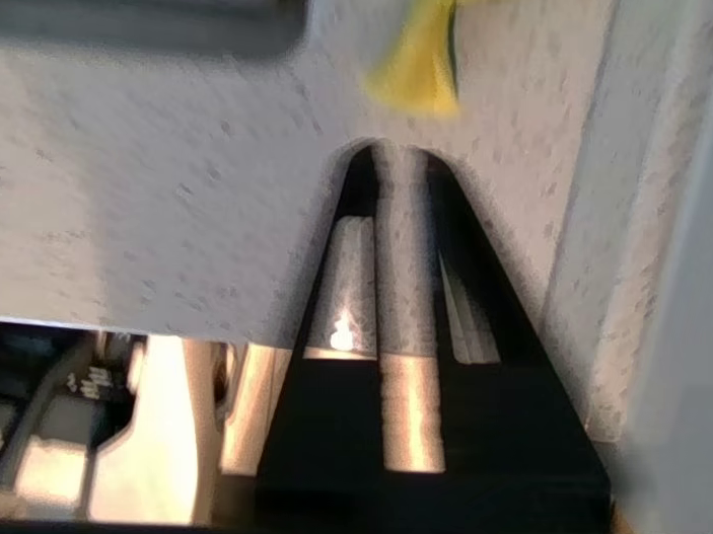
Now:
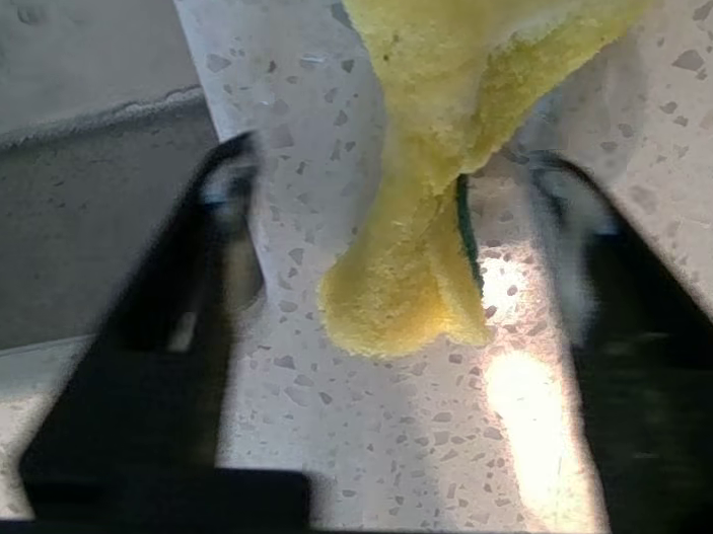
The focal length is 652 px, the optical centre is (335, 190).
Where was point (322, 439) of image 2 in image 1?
[303, 159]
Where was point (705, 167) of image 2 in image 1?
[589, 40]
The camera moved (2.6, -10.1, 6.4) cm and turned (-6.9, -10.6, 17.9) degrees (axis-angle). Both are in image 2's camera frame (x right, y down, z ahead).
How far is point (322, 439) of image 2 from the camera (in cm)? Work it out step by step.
In image 1: (303, 159)
Lens distortion: small
With the camera's turn undone = (303, 159) rotated by (6.9, 10.6, -17.9) degrees = (402, 73)
Parallax in y = 73 - 439 = -366 px
Pixels from centre = 73 - 190 = -117 px
Depth = (focal length · move down - pixels from centre · move ahead) / parallax = (652 · (-10.1) - (-117) · 6.4) / (-366) = (-6585.2 - (-748.8)) / (-366) = -5836.4 / (-366) = 15.9 cm
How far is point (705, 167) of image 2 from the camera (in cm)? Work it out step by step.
In image 1: (589, 40)
Lens distortion: small
With the camera's turn undone = (589, 40) rotated by (6.9, 10.6, -17.9) degrees = (672, -165)
Parallax in y = -165 - 167 = -332 px
Pixels from centre = -165 - 190 = -355 px
Depth = (focal length · move down - pixels from centre · move ahead) / parallax = (652 · (-10.1) - (-355) · 6.4) / (-332) = (-6585.2 - (-2272)) / (-332) = -4313.2 / (-332) = 13.0 cm
